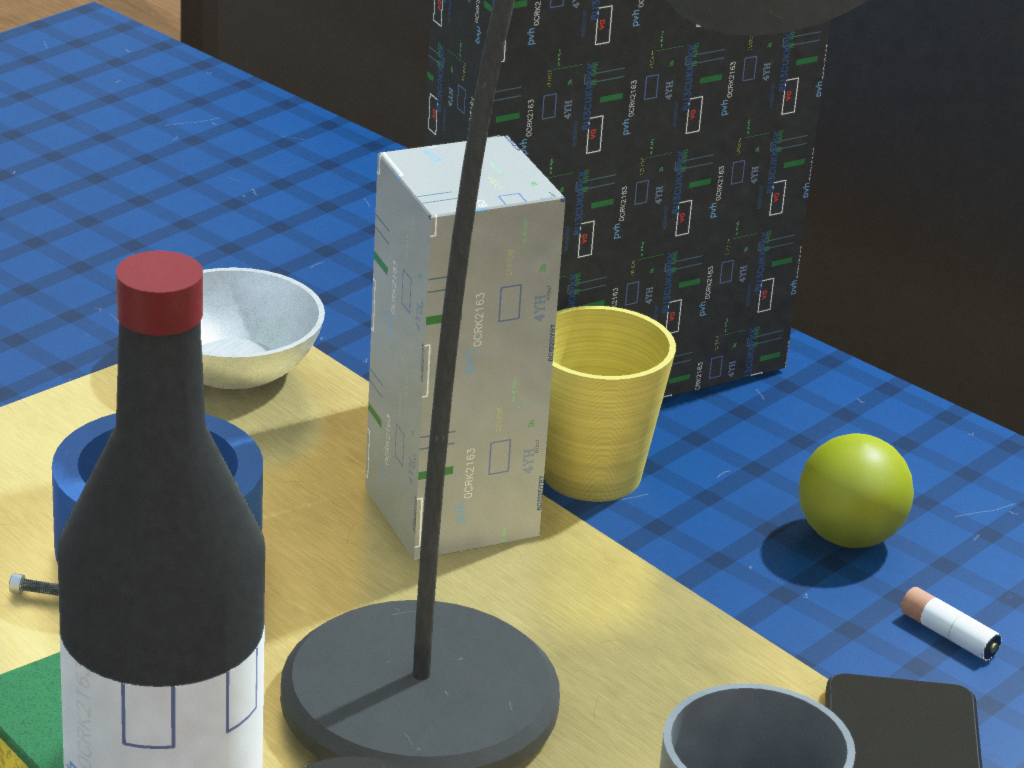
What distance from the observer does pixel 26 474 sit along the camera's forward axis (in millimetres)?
1384

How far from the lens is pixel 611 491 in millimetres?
1395

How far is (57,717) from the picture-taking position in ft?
3.859

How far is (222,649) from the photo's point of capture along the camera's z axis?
1.001 metres

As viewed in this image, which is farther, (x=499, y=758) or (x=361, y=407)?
(x=361, y=407)

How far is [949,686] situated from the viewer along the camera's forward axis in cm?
126.4

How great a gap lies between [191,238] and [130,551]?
2.142 feet

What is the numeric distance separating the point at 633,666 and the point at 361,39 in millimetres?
757

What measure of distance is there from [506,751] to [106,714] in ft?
0.782

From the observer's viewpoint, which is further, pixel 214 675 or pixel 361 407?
pixel 361 407

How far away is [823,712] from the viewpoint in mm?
1092

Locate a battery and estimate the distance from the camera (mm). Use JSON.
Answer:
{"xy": [951, 623], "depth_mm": 1304}

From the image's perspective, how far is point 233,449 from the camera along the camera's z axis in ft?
4.352

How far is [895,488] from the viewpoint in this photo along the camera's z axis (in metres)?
1.345

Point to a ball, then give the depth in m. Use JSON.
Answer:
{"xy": [856, 490], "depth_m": 1.340}

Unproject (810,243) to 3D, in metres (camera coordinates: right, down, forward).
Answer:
(0.184, -0.087, 1.701)

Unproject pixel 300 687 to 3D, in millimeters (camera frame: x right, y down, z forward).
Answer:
(-94, 134, 1218)

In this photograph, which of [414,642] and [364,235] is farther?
[364,235]
